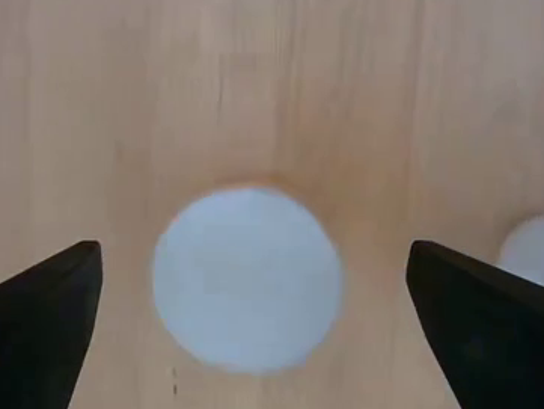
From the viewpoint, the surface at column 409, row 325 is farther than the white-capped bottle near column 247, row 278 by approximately seven centimetres.
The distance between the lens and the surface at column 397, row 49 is seventeen centimetres.
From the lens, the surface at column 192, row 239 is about twelve centimetres away.
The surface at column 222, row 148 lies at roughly eighteen centimetres from the camera.
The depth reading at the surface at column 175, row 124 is eighteen centimetres.
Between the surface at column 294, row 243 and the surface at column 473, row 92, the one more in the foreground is the surface at column 294, row 243.
